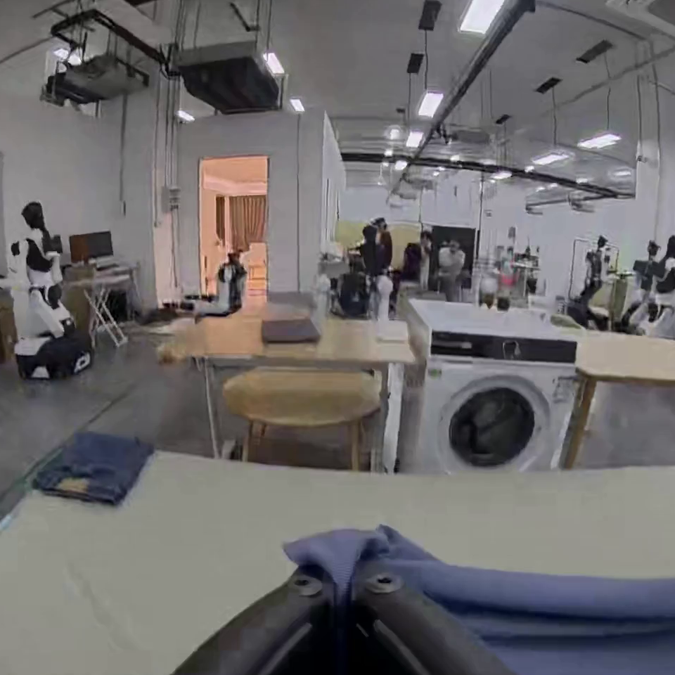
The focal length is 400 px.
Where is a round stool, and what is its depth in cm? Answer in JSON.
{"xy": [264, 397], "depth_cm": 178.0}
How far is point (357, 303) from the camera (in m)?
2.65
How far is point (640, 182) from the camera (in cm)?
472.3
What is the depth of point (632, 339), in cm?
182.6
